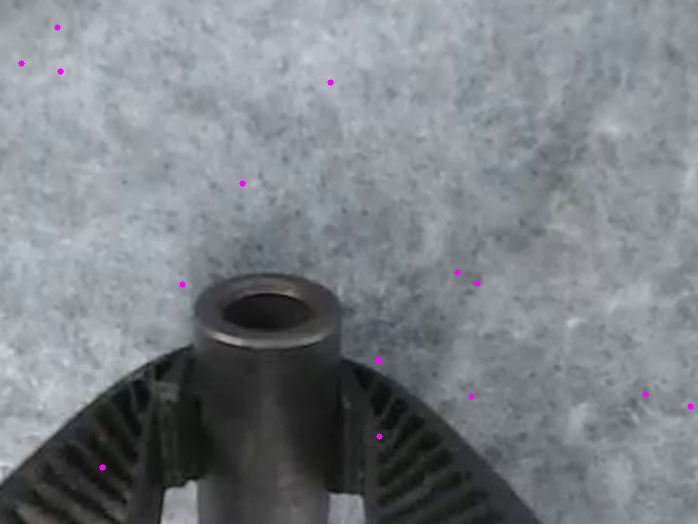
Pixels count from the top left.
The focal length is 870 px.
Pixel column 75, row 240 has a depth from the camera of 12.3 cm.
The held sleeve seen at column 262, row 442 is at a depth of 10.8 cm.
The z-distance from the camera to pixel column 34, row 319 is 12.5 cm.
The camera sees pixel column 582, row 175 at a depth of 12.4 cm.
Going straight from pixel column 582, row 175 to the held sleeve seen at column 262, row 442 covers 5.8 cm.
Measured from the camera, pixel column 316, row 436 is 11.2 cm away.
